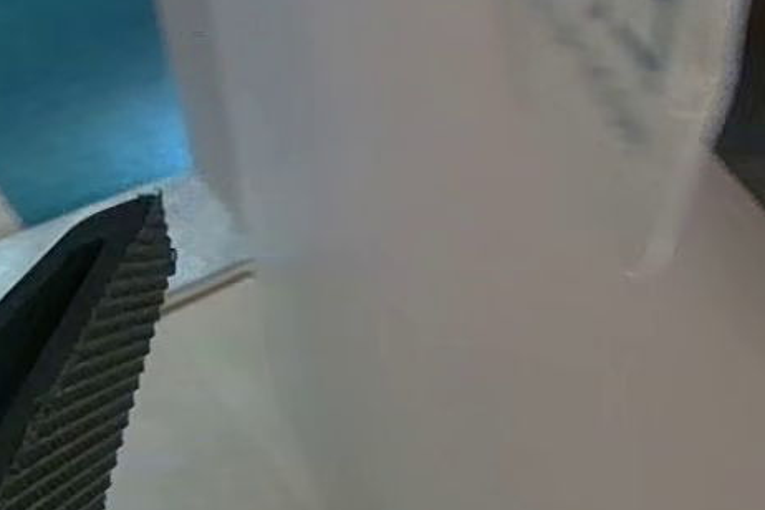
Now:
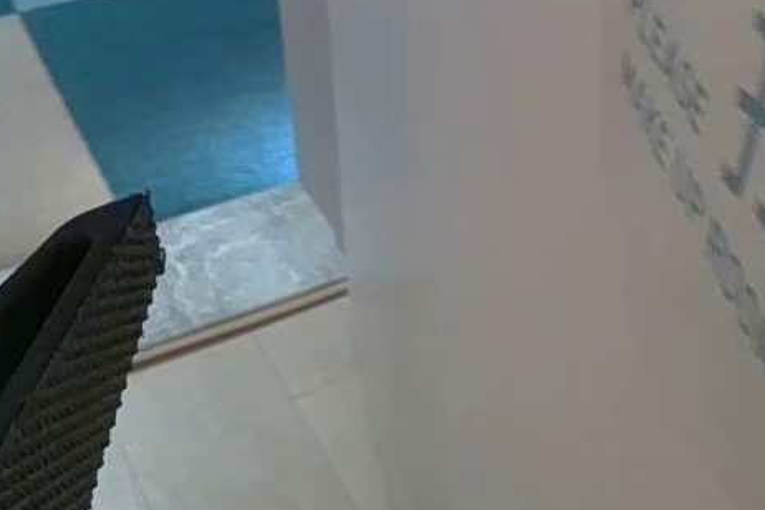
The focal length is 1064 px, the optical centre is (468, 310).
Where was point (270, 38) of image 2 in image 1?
[148, 31]
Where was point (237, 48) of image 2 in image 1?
[115, 42]
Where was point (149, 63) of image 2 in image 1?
[26, 63]
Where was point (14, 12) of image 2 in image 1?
out of view
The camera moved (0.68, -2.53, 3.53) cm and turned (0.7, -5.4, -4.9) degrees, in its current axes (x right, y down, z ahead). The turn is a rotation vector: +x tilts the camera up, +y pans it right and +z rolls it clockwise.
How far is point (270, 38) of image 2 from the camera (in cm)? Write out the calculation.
In image 1: (148, 31)
Lens distortion: small
Corrected for the turn = (148, 31) rotated by (-0.7, 5.4, 4.9) degrees = (279, 29)
Parallax in x = 279 - 270 = 9 px, too small to triangulate
Estimated depth ≈ 180.8 cm
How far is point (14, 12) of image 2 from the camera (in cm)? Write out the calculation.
In image 1: out of view, so can't triangulate
Estimated depth ≈ 187.2 cm
